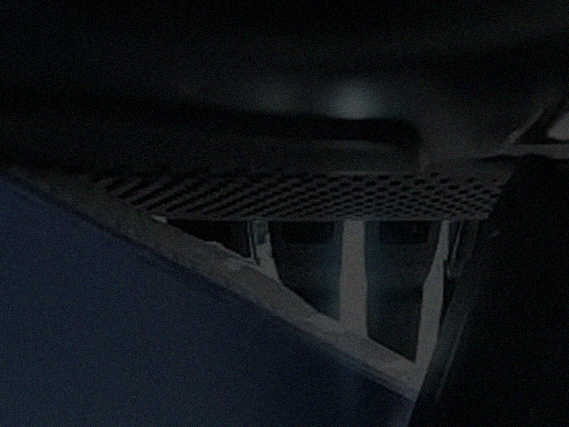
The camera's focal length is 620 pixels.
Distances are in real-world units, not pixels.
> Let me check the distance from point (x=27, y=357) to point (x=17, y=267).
1.5 cm.
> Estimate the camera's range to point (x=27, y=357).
9.2 cm.
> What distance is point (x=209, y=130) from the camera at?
6.7 cm.
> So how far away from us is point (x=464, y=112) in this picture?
6.1 cm.
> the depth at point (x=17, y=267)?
8.5 cm.
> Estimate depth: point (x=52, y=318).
8.9 cm.
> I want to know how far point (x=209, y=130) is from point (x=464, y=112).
2.6 cm.
